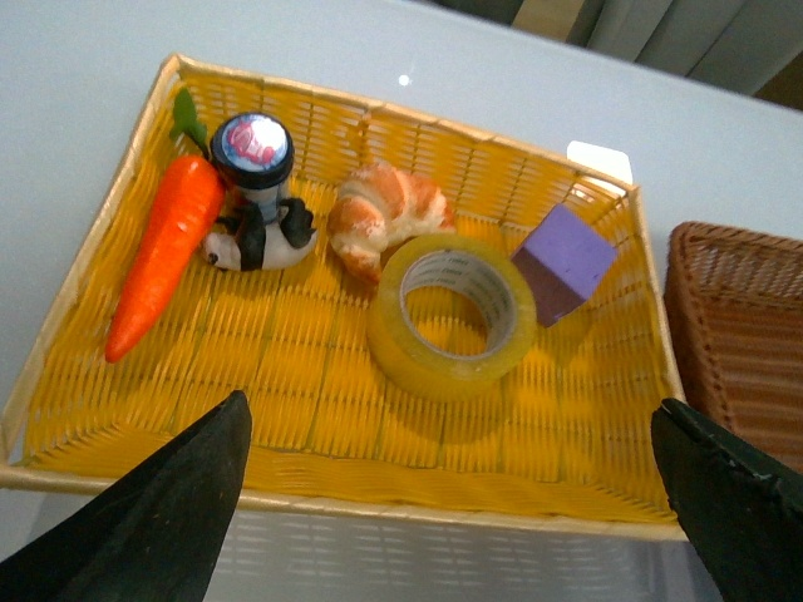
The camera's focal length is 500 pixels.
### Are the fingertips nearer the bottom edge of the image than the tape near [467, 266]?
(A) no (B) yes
B

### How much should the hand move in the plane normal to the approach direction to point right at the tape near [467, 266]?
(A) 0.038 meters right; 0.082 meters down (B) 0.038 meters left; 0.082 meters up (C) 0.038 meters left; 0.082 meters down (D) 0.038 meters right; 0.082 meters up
A

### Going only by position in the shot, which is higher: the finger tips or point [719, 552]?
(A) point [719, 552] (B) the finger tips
B

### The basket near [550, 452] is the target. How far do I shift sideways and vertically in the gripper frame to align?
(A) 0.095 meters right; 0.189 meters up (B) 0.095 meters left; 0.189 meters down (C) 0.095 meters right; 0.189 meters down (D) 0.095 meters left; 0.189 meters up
C

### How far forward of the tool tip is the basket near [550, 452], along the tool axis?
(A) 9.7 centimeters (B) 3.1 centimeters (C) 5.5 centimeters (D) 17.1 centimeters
D

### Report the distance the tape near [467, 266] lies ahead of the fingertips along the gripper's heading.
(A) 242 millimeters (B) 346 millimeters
A

